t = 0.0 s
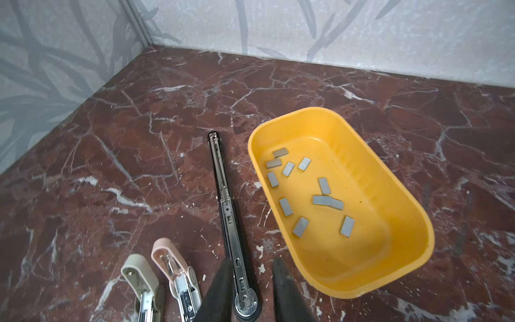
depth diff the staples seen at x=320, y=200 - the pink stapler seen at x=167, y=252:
5.8 centimetres
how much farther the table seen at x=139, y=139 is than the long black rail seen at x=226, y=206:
12.9 centimetres
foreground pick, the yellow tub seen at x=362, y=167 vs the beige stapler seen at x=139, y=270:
the beige stapler
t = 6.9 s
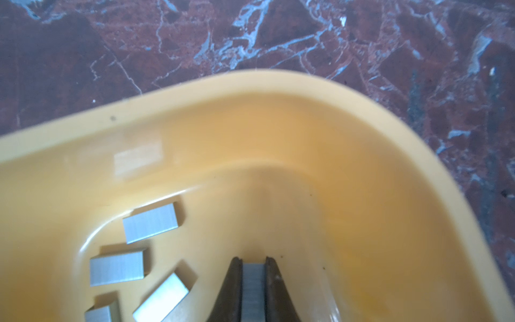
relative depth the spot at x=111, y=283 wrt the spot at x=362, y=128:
4.7 centimetres
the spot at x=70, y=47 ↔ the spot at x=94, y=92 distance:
3.4 centimetres
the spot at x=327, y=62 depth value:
11.8 centimetres
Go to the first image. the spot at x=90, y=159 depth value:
39.4 centimetres
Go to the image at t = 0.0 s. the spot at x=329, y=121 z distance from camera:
31.7 centimetres
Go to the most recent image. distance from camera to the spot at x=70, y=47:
11.5 centimetres
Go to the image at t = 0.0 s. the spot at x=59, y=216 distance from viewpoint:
32.9 centimetres
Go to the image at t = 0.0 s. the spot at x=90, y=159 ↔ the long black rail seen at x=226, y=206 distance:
33.9 centimetres
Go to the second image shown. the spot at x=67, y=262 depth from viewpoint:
9.5 centimetres
